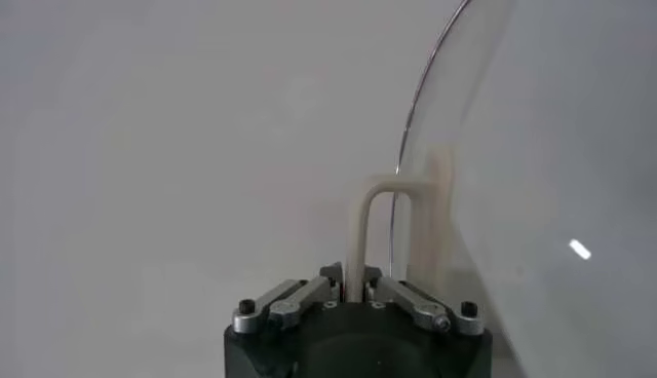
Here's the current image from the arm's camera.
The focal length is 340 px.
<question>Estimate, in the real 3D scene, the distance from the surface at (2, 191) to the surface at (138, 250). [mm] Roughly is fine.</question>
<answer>223 mm</answer>
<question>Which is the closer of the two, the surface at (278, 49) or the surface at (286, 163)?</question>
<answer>The surface at (278, 49).</answer>
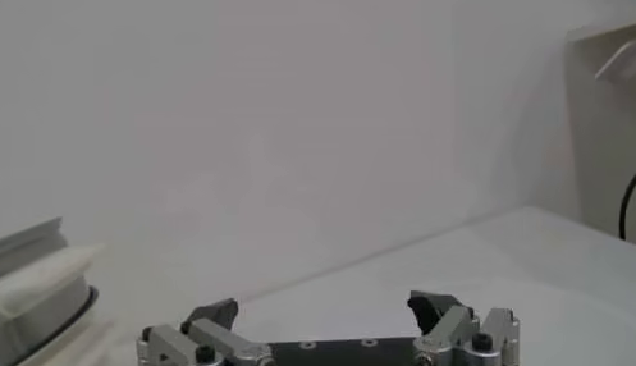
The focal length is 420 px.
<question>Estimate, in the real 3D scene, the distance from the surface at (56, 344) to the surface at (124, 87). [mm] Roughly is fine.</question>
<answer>401 mm</answer>
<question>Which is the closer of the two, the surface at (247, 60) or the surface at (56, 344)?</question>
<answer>The surface at (56, 344).</answer>
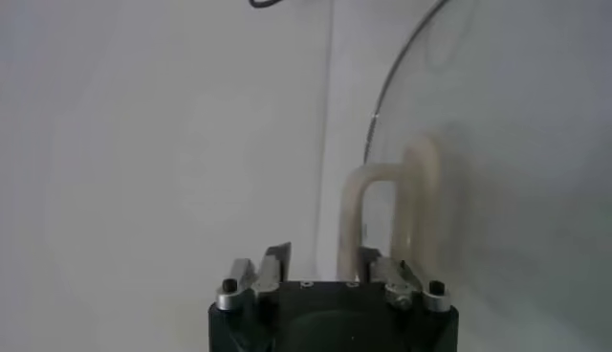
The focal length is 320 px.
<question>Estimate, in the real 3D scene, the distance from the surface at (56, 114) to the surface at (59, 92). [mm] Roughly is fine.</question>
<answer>29 mm</answer>
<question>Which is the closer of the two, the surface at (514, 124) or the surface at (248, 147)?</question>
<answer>The surface at (514, 124).</answer>
